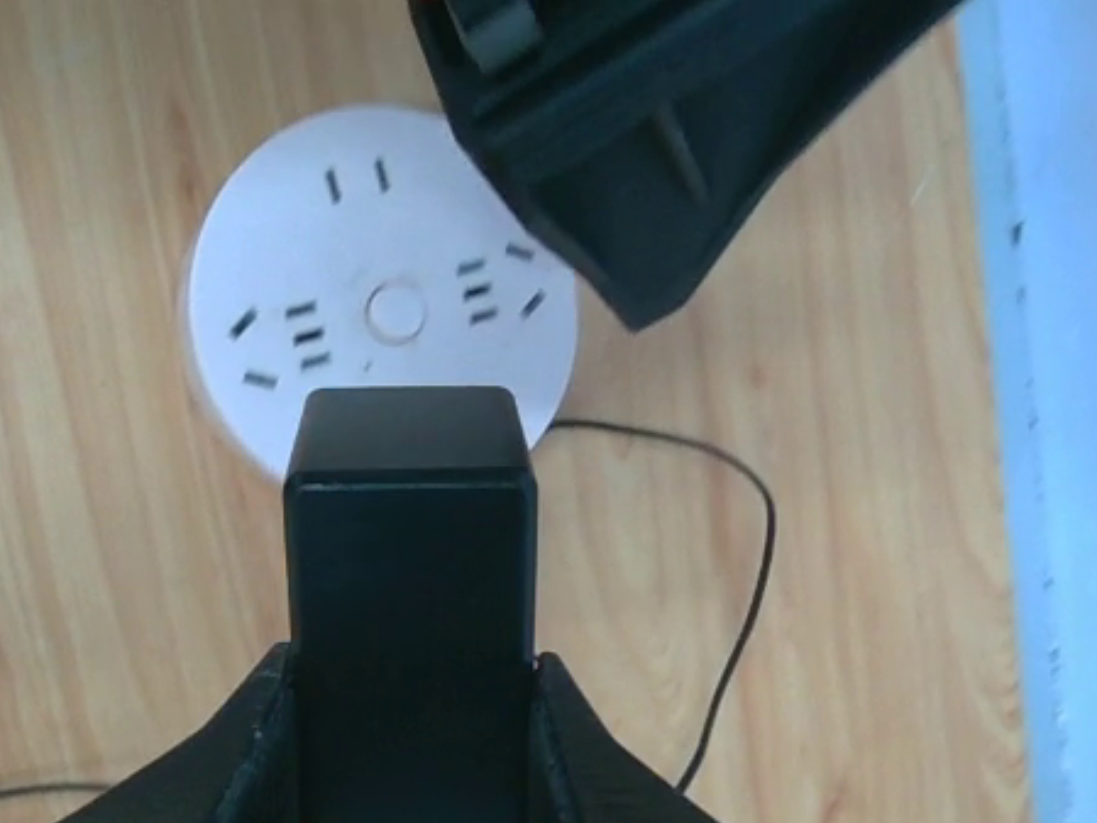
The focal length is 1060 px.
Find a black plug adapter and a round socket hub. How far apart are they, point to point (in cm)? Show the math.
Black plug adapter: at (409, 567), depth ≈ 12.1 cm
Round socket hub: at (382, 299), depth ≈ 26.0 cm
Gap across the image ≈ 6.4 cm
Depth gap = 26.0 - 12.1 = 13.9 cm
Straight-line distance = √(gap across the image² + depth gap²) = √(6.4² + 13.9²) = 15.3 cm
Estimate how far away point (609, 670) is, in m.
0.325
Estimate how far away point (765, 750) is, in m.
0.348
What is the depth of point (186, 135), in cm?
26.9
